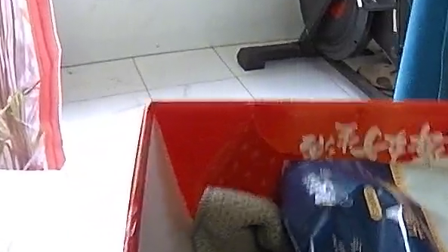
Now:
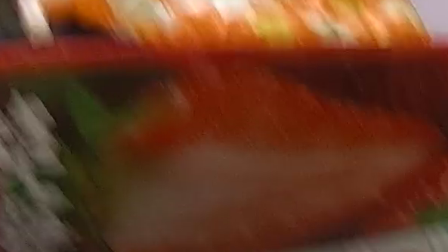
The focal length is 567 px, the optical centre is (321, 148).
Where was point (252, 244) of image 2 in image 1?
out of view
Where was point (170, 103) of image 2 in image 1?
out of view
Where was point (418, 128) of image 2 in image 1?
out of view
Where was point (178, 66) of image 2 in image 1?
out of view
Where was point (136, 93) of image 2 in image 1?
out of view
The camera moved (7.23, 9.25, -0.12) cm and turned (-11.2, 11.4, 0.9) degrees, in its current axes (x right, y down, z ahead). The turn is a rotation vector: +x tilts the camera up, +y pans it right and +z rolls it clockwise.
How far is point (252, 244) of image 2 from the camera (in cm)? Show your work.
Match in image 1: out of view, so can't triangulate
Depth by eye ≈ 27.0 cm
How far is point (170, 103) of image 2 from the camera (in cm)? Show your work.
Match in image 1: out of view, so can't triangulate
Depth by eye ≈ 19.4 cm
